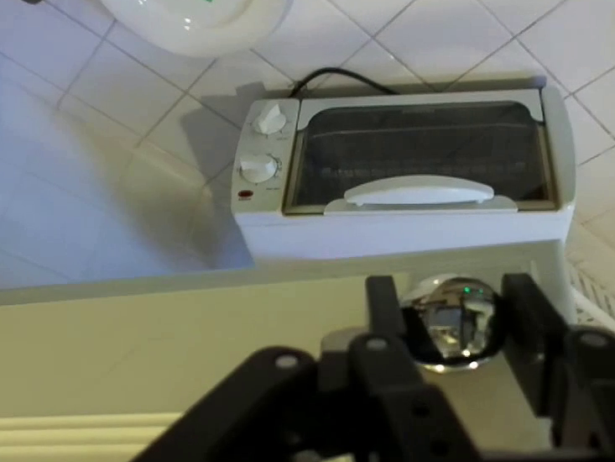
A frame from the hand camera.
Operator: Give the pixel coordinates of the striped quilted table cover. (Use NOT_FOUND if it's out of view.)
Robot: NOT_FOUND
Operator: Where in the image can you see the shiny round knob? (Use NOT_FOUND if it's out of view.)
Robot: (461, 319)
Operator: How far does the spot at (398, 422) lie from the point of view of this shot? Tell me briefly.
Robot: Roughly 9.3 cm from the viewpoint.
